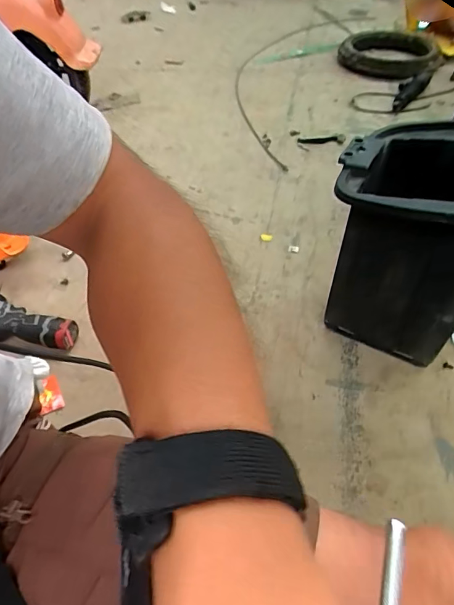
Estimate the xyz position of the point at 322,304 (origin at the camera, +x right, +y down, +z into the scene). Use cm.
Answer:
(18.3, 0.4, 81.6)

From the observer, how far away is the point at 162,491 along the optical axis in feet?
0.425

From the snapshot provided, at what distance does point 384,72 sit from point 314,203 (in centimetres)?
75.1

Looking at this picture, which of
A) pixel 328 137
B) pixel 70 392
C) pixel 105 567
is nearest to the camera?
pixel 105 567

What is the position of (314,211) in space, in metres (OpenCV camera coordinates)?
(0.195, -0.203, 0.954)

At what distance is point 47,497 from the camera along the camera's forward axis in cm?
28.6

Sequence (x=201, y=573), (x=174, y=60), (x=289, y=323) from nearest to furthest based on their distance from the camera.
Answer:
(x=201, y=573) < (x=289, y=323) < (x=174, y=60)

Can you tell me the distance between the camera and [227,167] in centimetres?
119.6

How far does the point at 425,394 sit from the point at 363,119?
3.064ft

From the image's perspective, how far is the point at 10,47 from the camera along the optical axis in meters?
0.182

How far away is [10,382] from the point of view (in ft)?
1.139

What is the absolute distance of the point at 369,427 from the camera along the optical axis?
64.8 centimetres

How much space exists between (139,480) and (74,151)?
144 millimetres

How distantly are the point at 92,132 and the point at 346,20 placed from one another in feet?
6.610

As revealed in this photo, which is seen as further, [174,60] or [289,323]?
[174,60]

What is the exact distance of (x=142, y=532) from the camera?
135 mm

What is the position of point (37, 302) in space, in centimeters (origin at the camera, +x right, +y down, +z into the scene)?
(-36.8, 0.1, 83.2)

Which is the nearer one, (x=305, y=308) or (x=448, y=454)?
(x=448, y=454)

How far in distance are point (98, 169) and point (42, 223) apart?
0.037 meters

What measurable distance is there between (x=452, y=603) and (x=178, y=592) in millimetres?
233

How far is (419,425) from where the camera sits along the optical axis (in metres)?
0.650

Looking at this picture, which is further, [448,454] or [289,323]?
[289,323]

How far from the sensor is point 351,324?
0.705 meters
